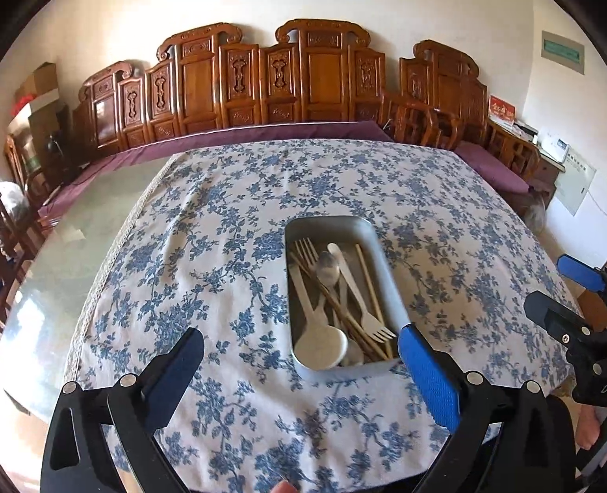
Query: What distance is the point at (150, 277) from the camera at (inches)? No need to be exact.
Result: Approximately 13in.
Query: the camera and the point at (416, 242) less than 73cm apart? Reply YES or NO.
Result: YES
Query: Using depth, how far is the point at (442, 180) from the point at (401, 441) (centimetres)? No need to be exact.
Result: About 60cm.
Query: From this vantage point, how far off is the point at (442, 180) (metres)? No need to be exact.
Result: 0.55m or so.
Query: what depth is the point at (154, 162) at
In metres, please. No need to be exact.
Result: About 0.64m.
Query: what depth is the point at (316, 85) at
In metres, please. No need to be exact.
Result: The depth is 1.11m.
